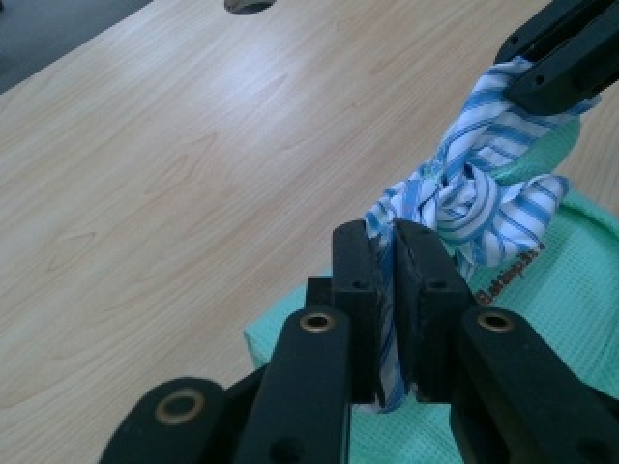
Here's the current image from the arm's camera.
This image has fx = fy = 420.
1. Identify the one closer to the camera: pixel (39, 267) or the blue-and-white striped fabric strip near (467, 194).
blue-and-white striped fabric strip near (467, 194)
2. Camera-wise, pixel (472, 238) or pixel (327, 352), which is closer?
pixel (327, 352)
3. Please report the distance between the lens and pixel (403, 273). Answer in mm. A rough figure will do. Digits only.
87
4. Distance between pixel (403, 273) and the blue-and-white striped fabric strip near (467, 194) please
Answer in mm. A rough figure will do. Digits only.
50
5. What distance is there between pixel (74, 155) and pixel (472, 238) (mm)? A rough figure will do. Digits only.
278
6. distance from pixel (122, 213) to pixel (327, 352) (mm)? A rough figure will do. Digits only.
234
